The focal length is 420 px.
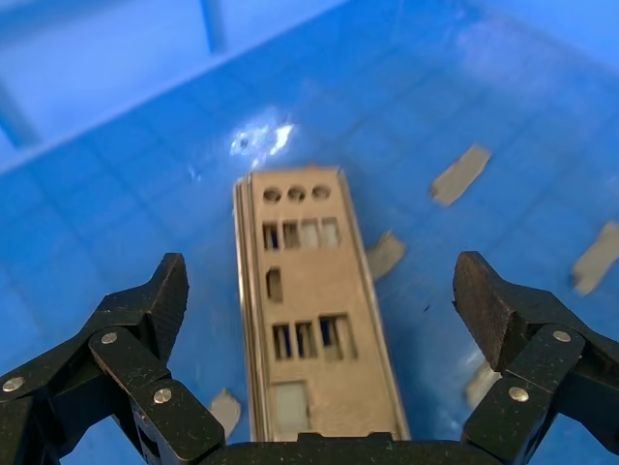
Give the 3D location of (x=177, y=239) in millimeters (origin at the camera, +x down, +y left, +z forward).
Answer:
(3, 61, 190)

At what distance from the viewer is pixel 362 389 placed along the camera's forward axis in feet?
0.45

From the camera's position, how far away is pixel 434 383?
15.9 cm

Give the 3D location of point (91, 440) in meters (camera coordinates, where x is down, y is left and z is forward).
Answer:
(0.074, 0.078, 0.145)

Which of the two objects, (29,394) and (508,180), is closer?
(29,394)

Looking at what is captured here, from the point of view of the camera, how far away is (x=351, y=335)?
0.15 meters

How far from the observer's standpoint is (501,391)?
86mm

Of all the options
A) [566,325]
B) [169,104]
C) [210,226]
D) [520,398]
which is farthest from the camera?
[169,104]

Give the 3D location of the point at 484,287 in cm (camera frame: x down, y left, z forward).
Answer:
(1.7, -5.5, 13.6)

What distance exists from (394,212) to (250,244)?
74 millimetres

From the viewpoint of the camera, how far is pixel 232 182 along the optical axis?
209mm

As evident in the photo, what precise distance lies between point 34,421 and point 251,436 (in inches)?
3.10

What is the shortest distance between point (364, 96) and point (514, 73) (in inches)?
3.83

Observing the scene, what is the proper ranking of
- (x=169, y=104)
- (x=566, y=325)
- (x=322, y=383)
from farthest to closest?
(x=169, y=104), (x=322, y=383), (x=566, y=325)

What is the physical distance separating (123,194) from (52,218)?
0.03 meters

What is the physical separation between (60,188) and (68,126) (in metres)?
0.04

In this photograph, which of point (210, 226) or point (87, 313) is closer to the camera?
point (87, 313)

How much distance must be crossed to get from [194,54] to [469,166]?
167mm

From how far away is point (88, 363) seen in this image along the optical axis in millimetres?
103

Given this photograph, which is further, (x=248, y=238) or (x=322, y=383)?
(x=248, y=238)

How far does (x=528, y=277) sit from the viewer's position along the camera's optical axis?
0.606 ft

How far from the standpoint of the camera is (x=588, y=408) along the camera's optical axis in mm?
104

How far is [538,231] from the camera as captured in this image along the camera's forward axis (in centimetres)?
19.9
